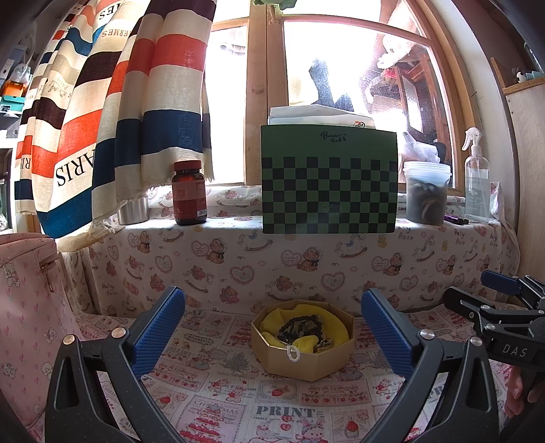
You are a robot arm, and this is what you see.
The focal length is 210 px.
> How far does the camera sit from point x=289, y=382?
Roughly 17.5 cm.
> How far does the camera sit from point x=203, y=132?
Roughly 32.1 cm.
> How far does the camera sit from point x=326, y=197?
Roughly 24.0 cm.
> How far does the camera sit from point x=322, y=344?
Roughly 21.6 cm.
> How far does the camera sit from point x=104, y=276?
Roughly 32.3 cm.
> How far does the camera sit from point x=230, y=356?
Roughly 22.2 cm.
